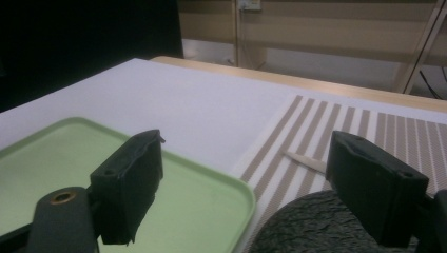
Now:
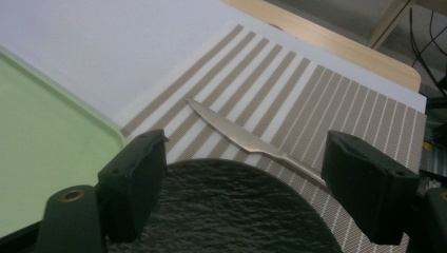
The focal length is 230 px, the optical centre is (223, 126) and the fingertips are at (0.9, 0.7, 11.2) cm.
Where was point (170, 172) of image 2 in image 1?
[300, 206]
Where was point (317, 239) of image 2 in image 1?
out of view
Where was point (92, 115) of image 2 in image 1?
[214, 172]
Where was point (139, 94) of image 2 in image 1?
[241, 154]
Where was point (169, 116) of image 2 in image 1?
[273, 167]
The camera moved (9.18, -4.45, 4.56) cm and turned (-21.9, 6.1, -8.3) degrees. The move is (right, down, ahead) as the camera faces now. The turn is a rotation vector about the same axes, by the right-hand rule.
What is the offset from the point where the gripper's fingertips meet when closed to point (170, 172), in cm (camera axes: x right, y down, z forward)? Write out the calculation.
Same point in image 1: (300, 206)
Lens distortion: small
With the camera's turn undone = (300, 206) rotated by (21.9, -6.1, 8.3) degrees = (265, 122)
Disparity in x = 265 - 170 = 95 px
Pixels from centre = 265 - 223 = 42 px
Depth = (focal length * move right - pixels from centre * move ahead) / disparity = (230 * 9.18 - 42 * 4.56) / 95 = (2111.4 - 191.52) / 95 = 1919.88 / 95 = 20.2 cm
Right of the camera = (x - centre x) * depth / focal length = (170 - 223) * 20.2 / 230 = -4.7 cm
Down from the camera = (y - centre y) * depth / focal length = (172 - 126) * 20.2 / 230 = 4.0 cm
From the fingertips = (right, down, depth) - fingertips = (-4.7, 4.0, 20.2) - (0.9, 0.7, 11.2) = (-5.6, 3.3, 9.0) cm
Between the fingers? no
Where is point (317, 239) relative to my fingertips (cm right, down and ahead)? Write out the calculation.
Same point in image 1: out of view, so can't triangulate
Depth ~ 17.8 cm
Right of the camera ~ 7.4 cm
Down from the camera ~ 8.9 cm
From the fingertips = (right, down, depth) - fingertips = (7.4, 8.9, 17.8) - (0.9, 0.7, 11.2) = (6.5, 8.2, 6.6) cm
Between the fingers? no
